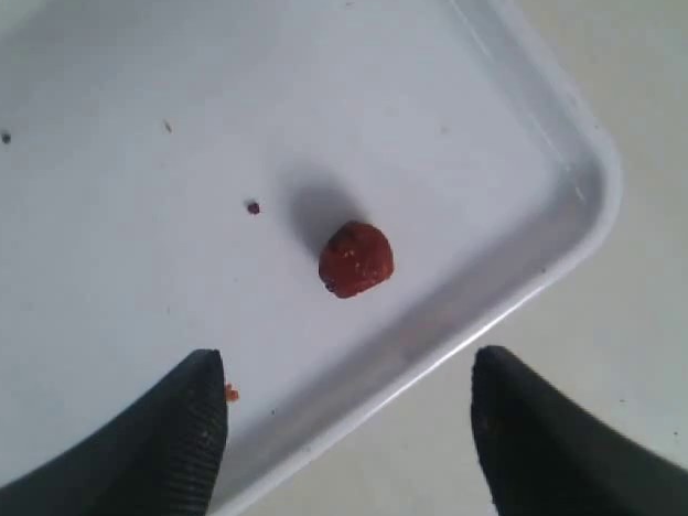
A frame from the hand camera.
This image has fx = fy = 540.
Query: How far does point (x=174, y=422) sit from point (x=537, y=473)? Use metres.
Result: 0.058 m
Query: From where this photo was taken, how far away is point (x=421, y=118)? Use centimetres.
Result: 18.6 cm
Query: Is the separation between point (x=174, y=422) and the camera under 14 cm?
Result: yes
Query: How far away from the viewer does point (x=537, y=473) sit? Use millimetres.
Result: 88 mm
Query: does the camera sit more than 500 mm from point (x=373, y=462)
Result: no
